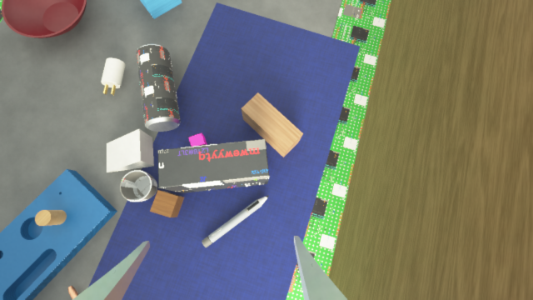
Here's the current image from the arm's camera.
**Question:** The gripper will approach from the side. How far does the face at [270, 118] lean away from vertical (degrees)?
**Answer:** 90°

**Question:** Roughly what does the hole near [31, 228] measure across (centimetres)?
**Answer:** 3cm

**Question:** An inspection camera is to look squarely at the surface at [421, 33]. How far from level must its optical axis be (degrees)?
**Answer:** 0°

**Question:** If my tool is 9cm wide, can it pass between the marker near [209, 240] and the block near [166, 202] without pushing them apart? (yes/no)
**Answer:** No

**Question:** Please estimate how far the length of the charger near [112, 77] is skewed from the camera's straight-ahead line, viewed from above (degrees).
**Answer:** 0°

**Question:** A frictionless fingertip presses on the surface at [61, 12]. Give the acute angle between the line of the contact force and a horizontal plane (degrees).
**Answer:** 90°

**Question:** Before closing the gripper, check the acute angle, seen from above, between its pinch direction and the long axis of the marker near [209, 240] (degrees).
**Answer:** 35°

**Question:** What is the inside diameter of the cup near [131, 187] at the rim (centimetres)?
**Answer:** 4cm

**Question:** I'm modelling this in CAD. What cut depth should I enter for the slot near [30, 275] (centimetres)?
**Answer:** 2cm

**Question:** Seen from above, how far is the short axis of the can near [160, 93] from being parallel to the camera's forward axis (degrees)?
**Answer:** 78°

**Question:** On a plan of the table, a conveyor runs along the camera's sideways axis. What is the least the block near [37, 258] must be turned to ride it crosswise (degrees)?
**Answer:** 36°

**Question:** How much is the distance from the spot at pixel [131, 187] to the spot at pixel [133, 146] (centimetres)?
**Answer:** 7cm

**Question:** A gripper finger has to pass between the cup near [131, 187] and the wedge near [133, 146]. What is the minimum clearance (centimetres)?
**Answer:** 1cm

